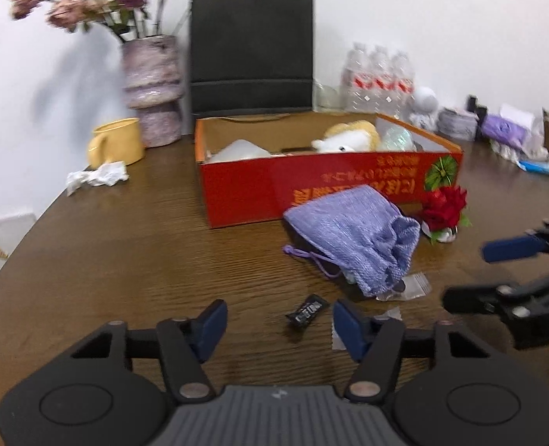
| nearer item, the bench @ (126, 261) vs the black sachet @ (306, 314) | the black sachet |
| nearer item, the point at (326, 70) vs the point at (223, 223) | the point at (223, 223) |
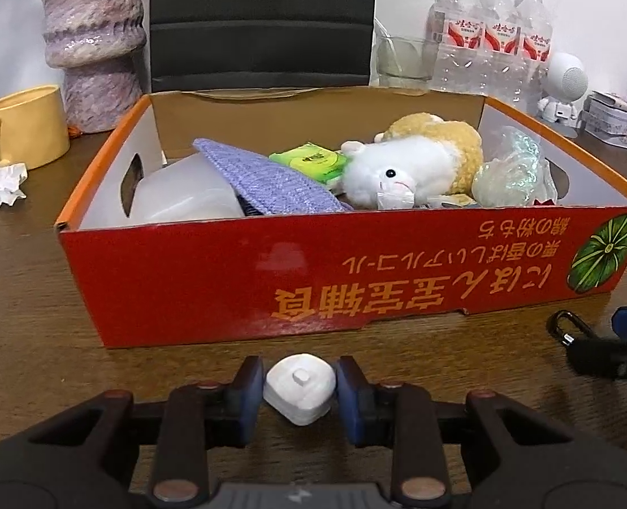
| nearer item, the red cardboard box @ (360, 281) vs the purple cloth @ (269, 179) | the red cardboard box |
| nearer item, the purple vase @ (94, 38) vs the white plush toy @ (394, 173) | the white plush toy |
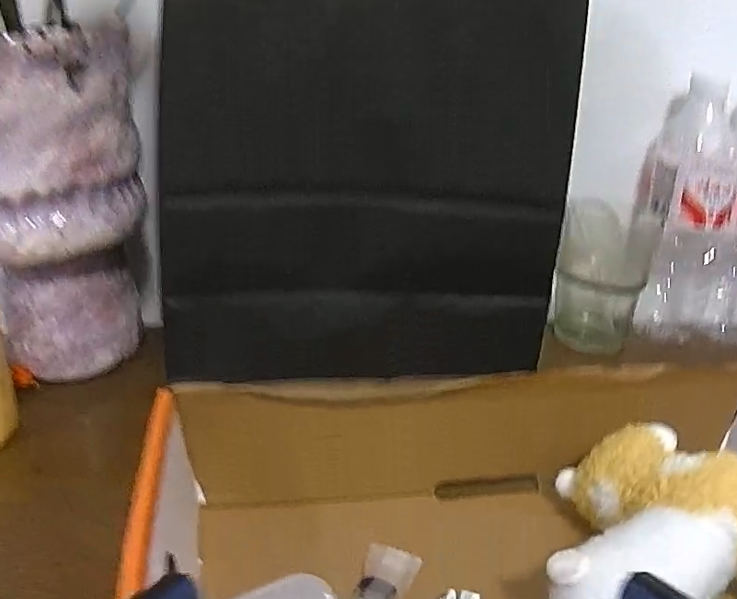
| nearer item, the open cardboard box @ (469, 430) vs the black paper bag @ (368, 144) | the open cardboard box |
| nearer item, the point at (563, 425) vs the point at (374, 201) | the point at (563, 425) |
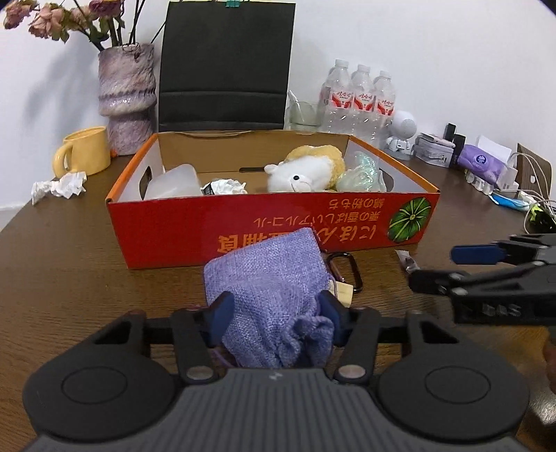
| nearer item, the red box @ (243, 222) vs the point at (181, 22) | the red box @ (243, 222) |
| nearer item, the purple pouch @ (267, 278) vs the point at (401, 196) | the purple pouch @ (267, 278) |
